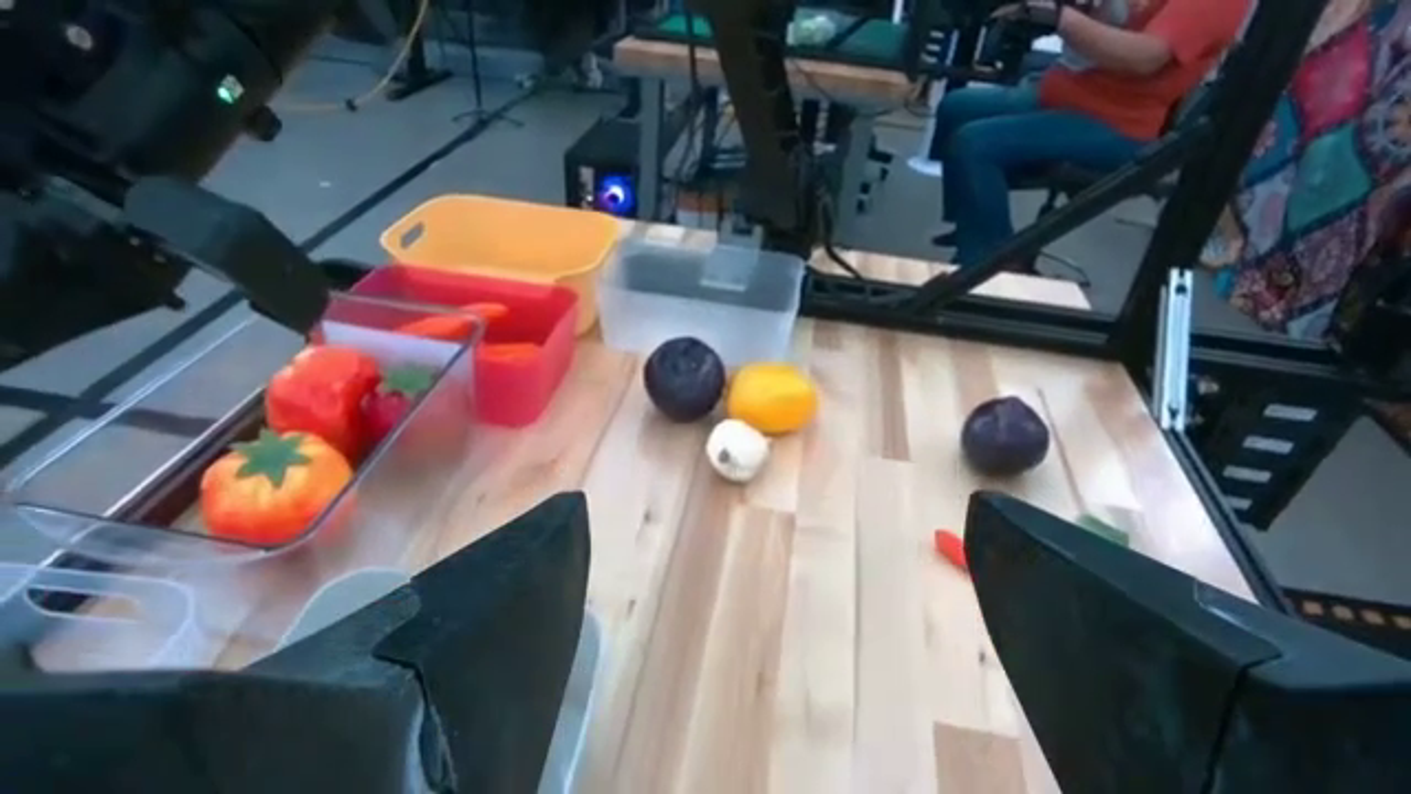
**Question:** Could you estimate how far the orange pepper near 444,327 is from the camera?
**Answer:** 52.1 centimetres.

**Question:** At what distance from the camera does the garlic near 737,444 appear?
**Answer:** 52.3 centimetres.

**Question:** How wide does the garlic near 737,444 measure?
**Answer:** 4.4 centimetres.

